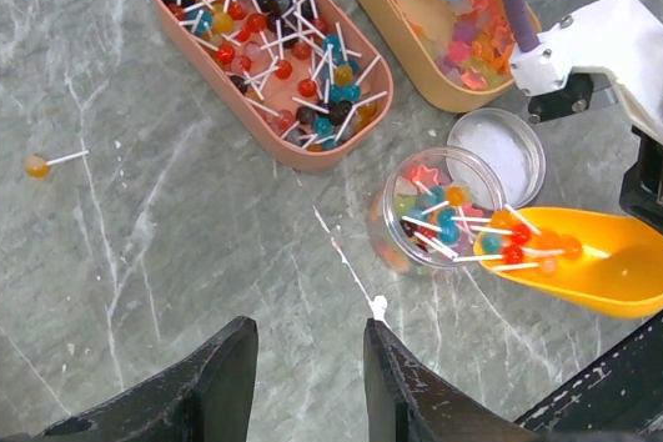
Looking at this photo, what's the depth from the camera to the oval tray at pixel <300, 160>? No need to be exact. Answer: 381 mm
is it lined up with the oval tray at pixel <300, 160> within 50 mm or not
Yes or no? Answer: no
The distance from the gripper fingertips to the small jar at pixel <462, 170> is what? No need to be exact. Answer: 290 mm
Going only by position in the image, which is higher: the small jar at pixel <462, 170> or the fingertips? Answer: the small jar at pixel <462, 170>
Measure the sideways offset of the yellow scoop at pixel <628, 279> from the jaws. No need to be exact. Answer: right 173 mm
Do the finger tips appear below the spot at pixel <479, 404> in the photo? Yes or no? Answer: no
